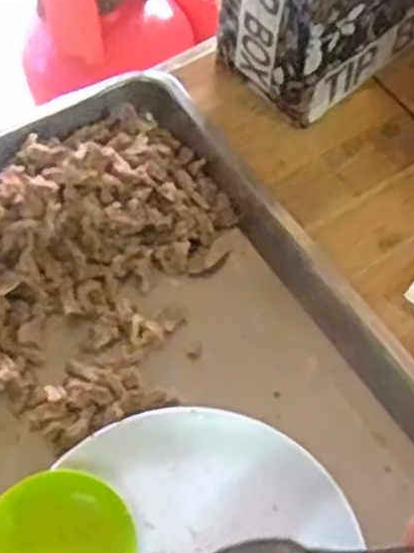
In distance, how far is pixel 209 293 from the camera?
60.5 centimetres

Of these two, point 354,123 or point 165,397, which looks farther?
point 354,123

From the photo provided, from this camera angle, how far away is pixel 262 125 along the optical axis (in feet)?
2.23

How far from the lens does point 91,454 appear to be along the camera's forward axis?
532mm

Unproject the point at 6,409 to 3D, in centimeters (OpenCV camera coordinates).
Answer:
(-13.5, 9.0, 55.9)

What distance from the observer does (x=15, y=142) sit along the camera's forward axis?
634 mm

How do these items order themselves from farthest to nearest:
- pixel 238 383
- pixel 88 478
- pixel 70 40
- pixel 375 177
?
pixel 70 40, pixel 375 177, pixel 238 383, pixel 88 478

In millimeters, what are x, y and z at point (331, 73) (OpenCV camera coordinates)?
(102, -165, 644)

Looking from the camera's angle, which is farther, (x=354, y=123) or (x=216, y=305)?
(x=354, y=123)

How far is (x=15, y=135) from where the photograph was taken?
2.089 feet

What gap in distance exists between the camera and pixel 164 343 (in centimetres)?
58.2

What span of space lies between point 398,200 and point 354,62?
12.0cm

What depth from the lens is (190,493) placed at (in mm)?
532

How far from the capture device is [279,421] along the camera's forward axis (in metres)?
0.56

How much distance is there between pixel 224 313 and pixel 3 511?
0.20 meters

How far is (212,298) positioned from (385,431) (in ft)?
0.52

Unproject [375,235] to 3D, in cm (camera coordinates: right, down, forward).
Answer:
(13.4, -3.3, 63.1)

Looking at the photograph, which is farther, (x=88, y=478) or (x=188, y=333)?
(x=188, y=333)

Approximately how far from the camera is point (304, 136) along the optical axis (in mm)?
681

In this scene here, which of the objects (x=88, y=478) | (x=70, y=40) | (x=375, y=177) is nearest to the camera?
(x=88, y=478)

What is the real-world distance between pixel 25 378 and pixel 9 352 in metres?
0.02

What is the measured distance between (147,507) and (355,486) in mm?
137

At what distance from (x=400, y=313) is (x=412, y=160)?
149 mm
